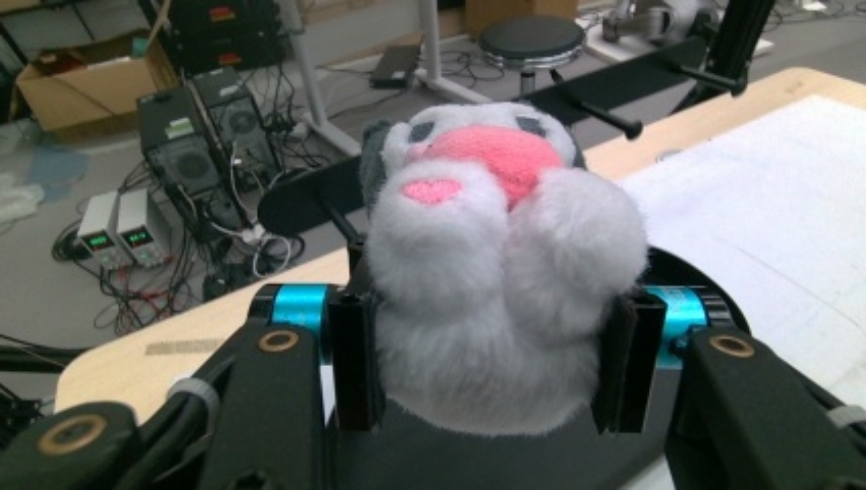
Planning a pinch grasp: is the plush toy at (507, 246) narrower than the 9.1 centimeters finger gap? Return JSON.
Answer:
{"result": true}
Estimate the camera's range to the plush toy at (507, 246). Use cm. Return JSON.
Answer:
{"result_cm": 7}
